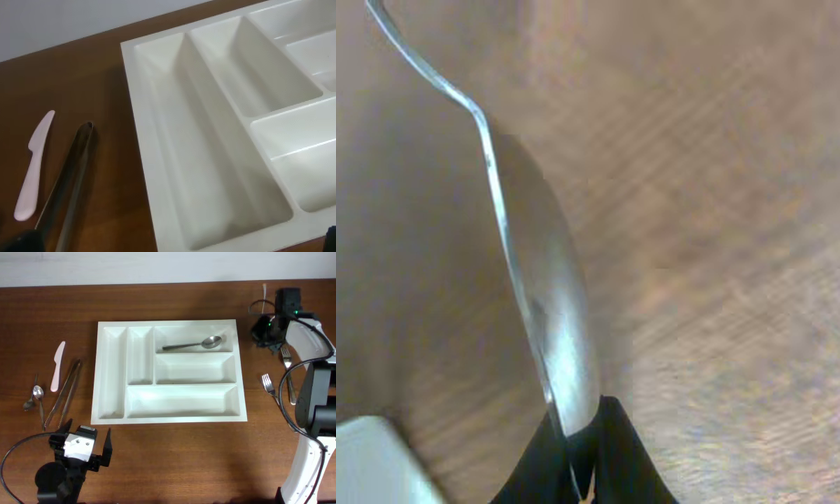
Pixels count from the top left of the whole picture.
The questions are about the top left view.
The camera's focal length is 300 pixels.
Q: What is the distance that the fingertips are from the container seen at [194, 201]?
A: About 16.8 centimetres.
